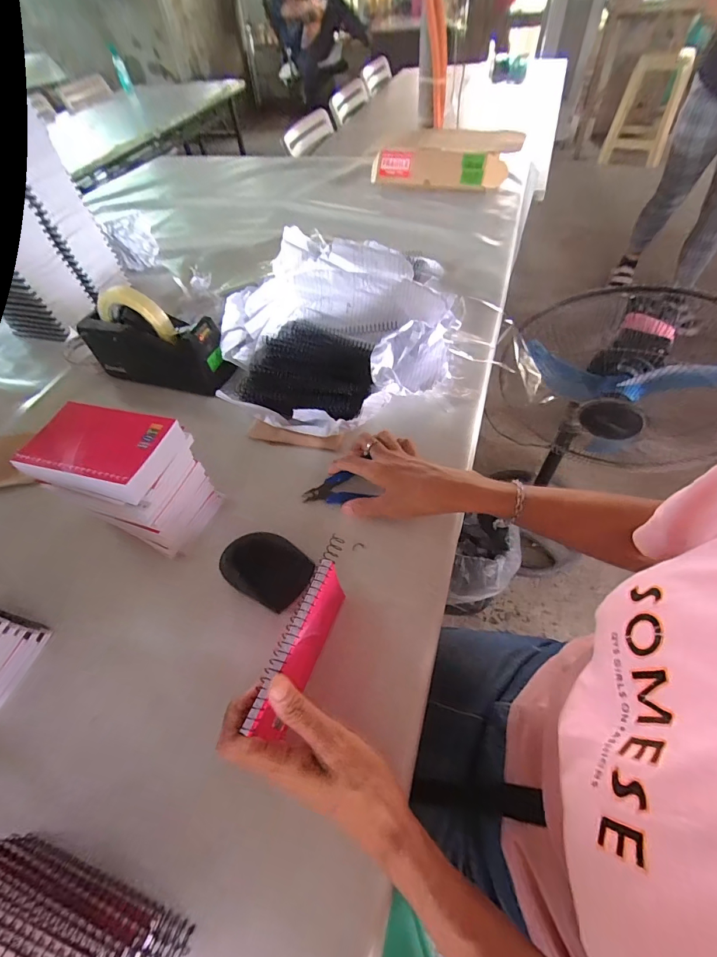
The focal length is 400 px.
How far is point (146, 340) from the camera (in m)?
0.542
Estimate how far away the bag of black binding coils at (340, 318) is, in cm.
54.7
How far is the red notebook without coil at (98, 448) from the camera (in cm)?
38.2
